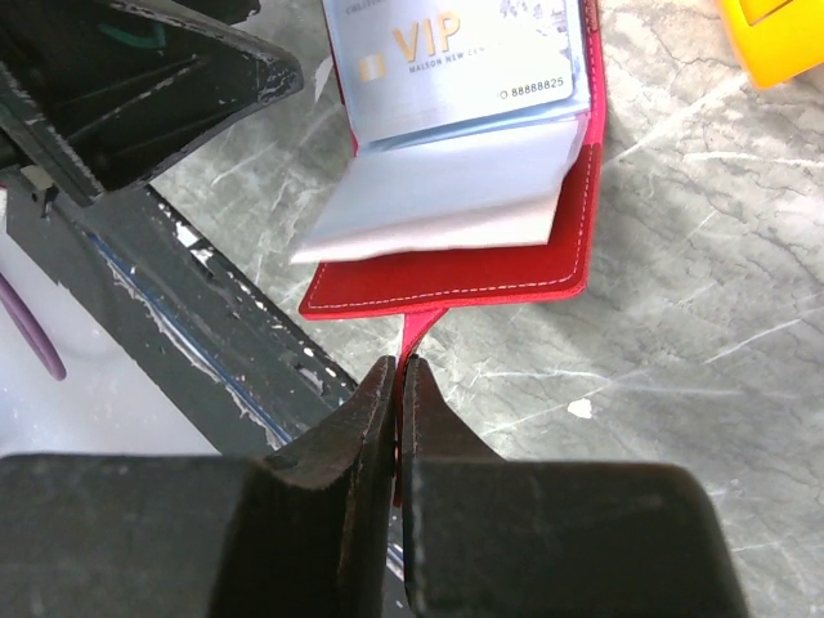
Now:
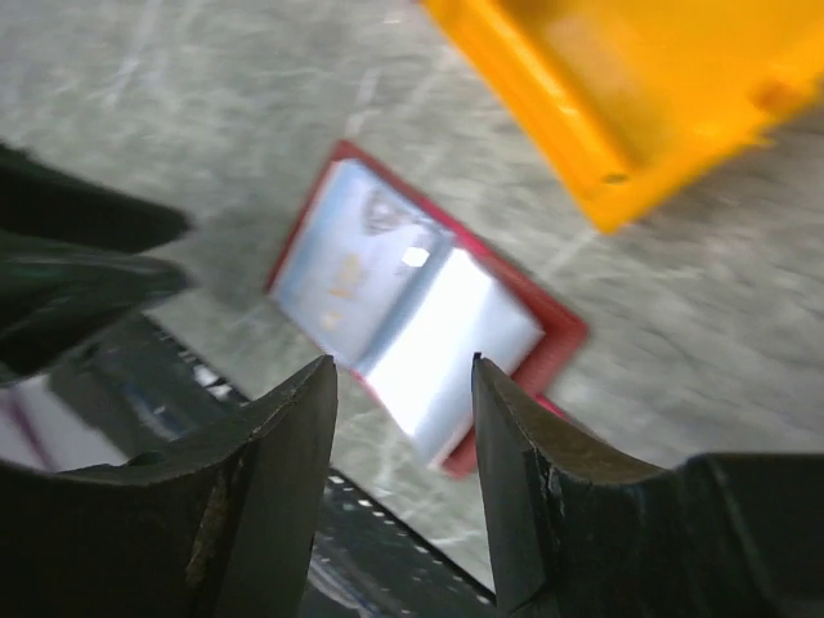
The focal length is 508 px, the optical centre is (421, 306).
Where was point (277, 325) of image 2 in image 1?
[276, 181]
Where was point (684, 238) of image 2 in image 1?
out of view
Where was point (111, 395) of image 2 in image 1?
[77, 248]
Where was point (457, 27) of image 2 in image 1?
out of view
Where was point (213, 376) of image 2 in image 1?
[195, 236]
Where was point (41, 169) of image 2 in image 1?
out of view
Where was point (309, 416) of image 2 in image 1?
on the gripper
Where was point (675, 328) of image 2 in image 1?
[812, 238]
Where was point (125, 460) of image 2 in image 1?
[95, 322]
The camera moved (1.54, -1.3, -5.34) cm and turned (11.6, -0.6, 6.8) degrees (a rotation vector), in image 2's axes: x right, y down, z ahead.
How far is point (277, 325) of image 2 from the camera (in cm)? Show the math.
Same point in image 1: (276, 181)
Lens distortion: small
Without the rotation = (276, 181) rotated by (-11.6, 0.6, -6.8) degrees = (278, 303)
Shift in y = 303 - 325 = -22 px
Pixels from centre = 303 - 306 = -3 px
Depth = (focal length * move down - pixels from centre * move ahead) / shift = (508 * (-1.3) - (-3) * (-5.34)) / (-22) = (-660.4 - 16.02) / (-22) = -676.42 / (-22) = 30.7 cm
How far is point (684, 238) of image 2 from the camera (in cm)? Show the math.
Same point in image 1: out of view, so can't triangulate
Depth: about 20.2 cm
